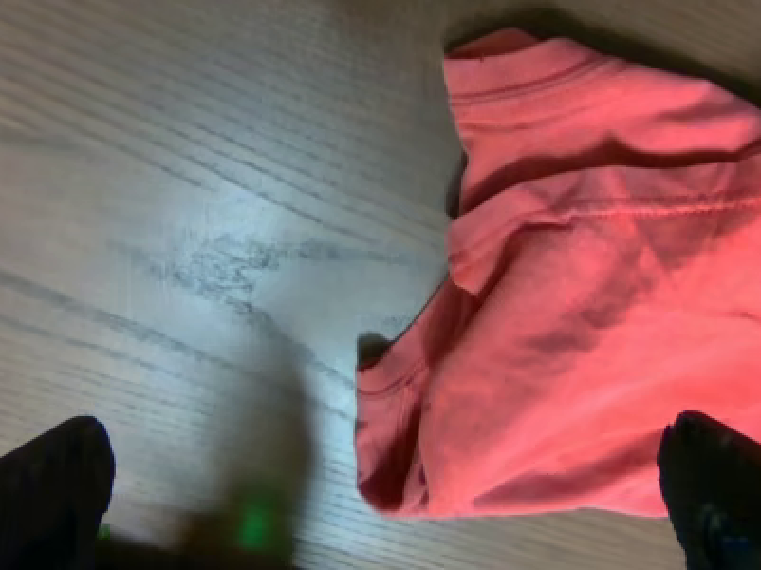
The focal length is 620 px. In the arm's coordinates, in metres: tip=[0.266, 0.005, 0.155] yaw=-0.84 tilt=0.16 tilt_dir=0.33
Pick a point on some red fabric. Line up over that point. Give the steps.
Red fabric: pixel (714, 265)
Spot straight below the gripper: (359, 188)
Error right in the image ≈ 0.139 m
Error up in the image ≈ -0.024 m
Image right, in the arm's axes = (cos(yaw), sin(yaw)) = (cos(-0.84), sin(-0.84)) = (0.667, -0.745)
Image up, in the arm's axes = (-sin(yaw), cos(yaw)) = (0.745, 0.667)
Move = error right × image right + error up × image up = 0.139 × (0.667, -0.745) + (-0.024) × (0.745, 0.667) = (0.075, -0.120) m
New position = tip + move = (0.266, 0.005) + (0.075, -0.120) = (0.341, -0.115) m
Distance to move = √(0.075² + (-0.120)²) = 0.142 m
Already lined up (within 0.02 m)? 0.142 ≥ 0.02, so no
